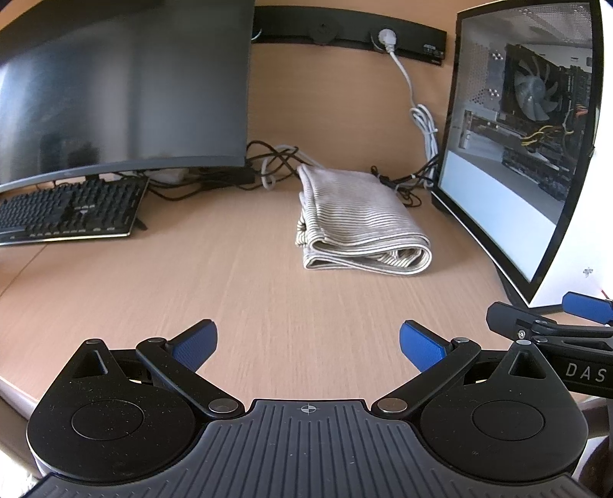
Operator: Measure the straight-line distance from the dark monitor located at <123, 88> to the keyboard located at <73, 211>. I need it in cm. Use a full sentence.
Robot: The distance separating the dark monitor located at <123, 88> and the keyboard located at <73, 211> is roughly 22.3 cm.
Operator: depth of the dark monitor located at <123, 88>
I need it in cm. Use a full sentence.
Robot: Along the camera's viewing axis, the dark monitor located at <123, 88> is 31.7 cm out.
Operator: If I drew a straight line from pixel <319, 370> to the desk located at <249, 299>, how long would it be in cm? Use a full sentence.
Robot: The direct distance between pixel <319, 370> and the desk located at <249, 299> works out to 10.7 cm.
Operator: The keyboard located at <73, 211> — depth in cm? Use a full sentence.
Robot: The keyboard located at <73, 211> is at a depth of 35.8 cm.
Operator: What's the camera depth reading for the desk located at <249, 299> in cm? Use a full sentence.
Robot: In camera coordinates, the desk located at <249, 299> has a depth of 28.7 cm.
Operator: Is pixel <330, 75> further back in the scene than pixel <490, 167>? True or false?
Robot: true
Operator: depth of pixel <105, 169>
I need it in cm. Use a full sentence.
Robot: The range from the camera to pixel <105, 169> is 37.7 cm.
Operator: Is pixel <111, 105> less than 20 cm away from where the picture was taken? True or false?
Robot: false
